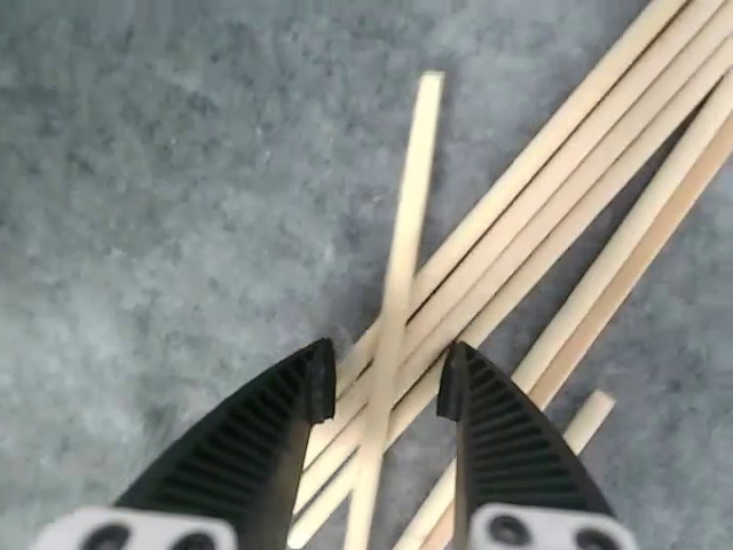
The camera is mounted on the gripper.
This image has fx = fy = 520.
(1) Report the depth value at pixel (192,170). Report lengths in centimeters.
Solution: Approx. 12 centimeters.
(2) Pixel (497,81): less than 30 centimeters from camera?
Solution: Yes.
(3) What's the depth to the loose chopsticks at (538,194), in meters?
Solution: Approx. 0.13 meters.
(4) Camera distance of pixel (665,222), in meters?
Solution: Approx. 0.13 meters.
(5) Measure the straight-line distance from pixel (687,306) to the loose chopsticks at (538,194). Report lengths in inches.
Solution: Approx. 2 inches.
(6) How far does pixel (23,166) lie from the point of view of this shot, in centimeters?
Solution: Approx. 12 centimeters.
